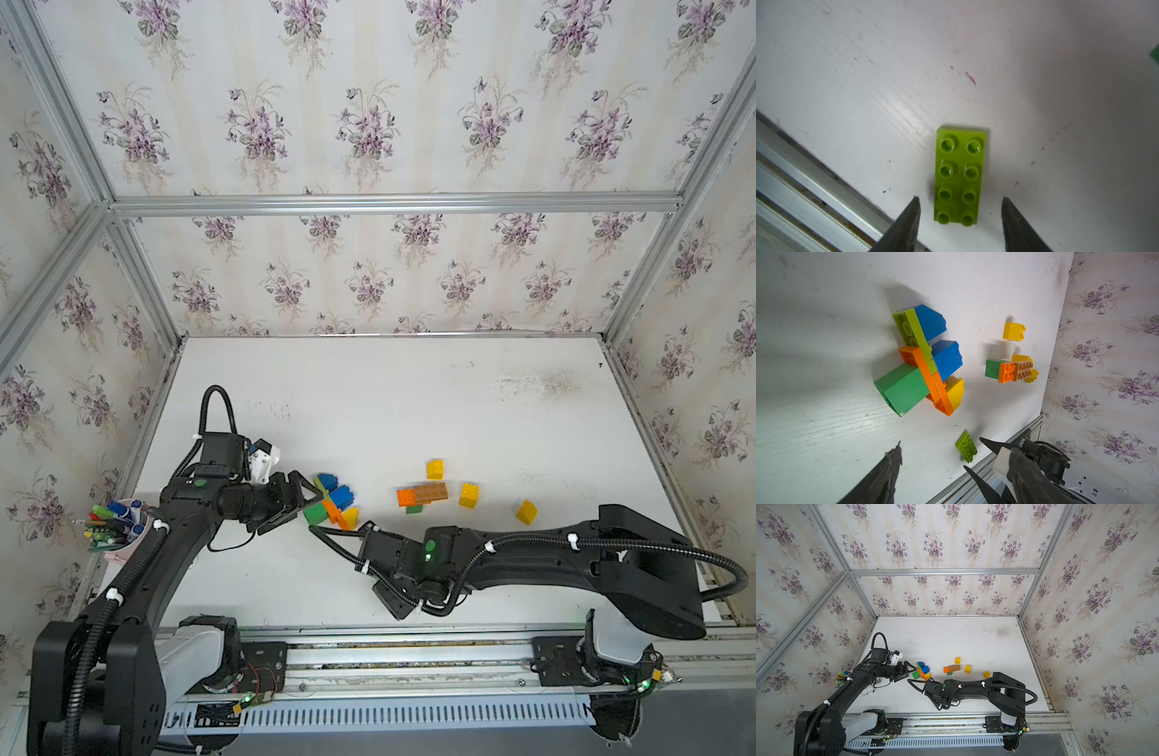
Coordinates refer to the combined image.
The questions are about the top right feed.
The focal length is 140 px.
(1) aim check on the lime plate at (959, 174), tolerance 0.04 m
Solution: yes
